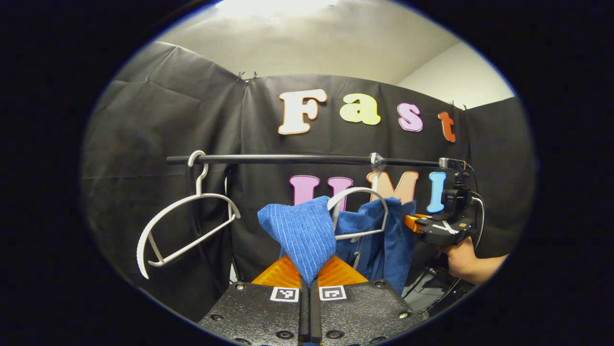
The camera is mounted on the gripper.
range to the surface at (214, 214) - 63 cm.
sensor-to-surface at (222, 87) distance - 65 cm.
lens-to-surface at (304, 61) distance - 129 cm.
range to the surface at (183, 237) - 42 cm.
3D distance between the surface at (263, 288) and the surface at (222, 87) - 99 cm.
depth reading for the surface at (400, 96) - 74 cm.
